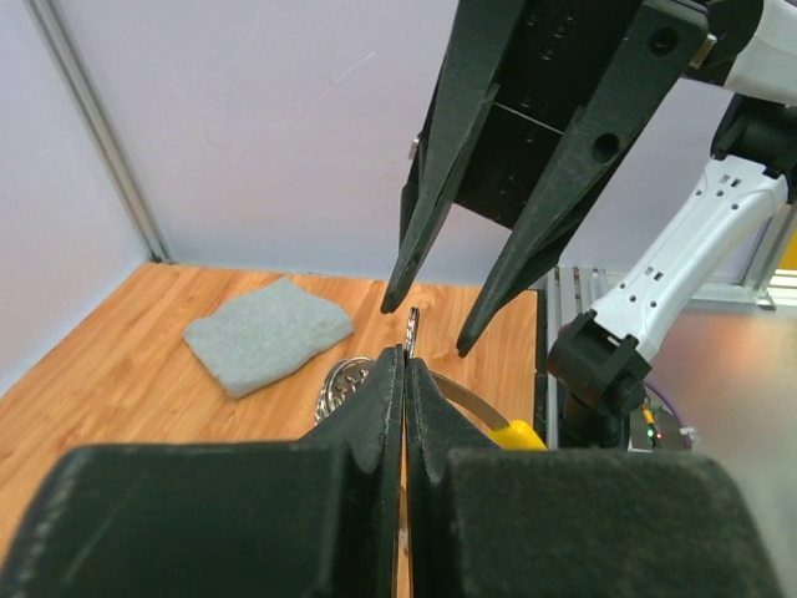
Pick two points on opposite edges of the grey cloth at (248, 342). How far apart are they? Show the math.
Actual size ≈ 18.8 cm
Edges: (206, 367), (325, 300)
Size in the image = √((325 − 206)² + (367 − 300)²) = 137 px
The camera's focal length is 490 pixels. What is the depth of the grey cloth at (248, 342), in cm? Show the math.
Depth = focal length × actual size ÷ size in the image = 490 × 18.8 ÷ 137 = 67.2 cm
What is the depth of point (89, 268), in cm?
79.5
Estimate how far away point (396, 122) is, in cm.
69.4
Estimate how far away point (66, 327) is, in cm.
75.4
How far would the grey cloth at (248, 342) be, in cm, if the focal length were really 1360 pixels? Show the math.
Depth = focal length × actual size ÷ size in the image = 1360 × 18.8 ÷ 137 = 186.6 cm
